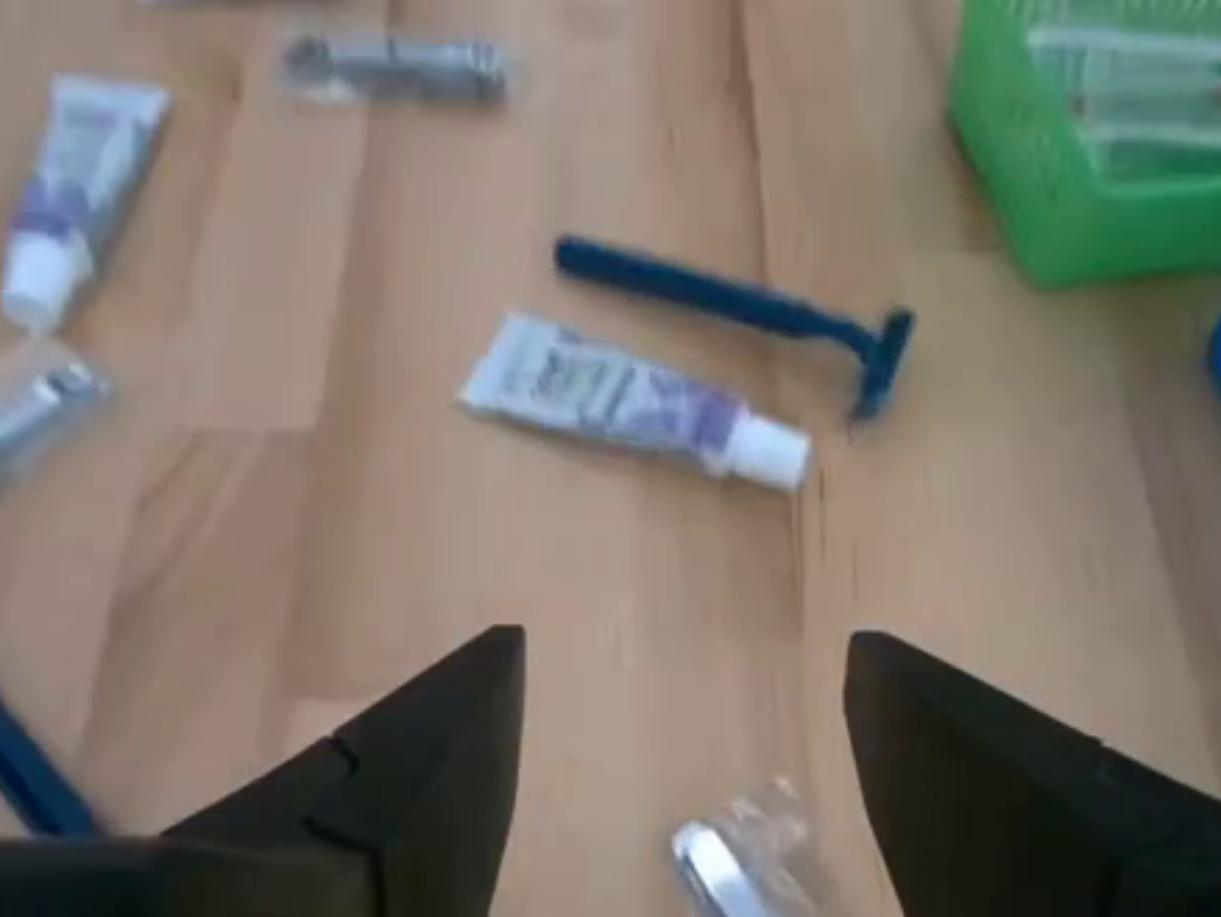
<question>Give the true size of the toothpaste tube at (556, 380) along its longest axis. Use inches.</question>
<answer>about 3.9 in</answer>
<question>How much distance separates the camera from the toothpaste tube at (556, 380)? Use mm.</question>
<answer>about 265 mm</answer>
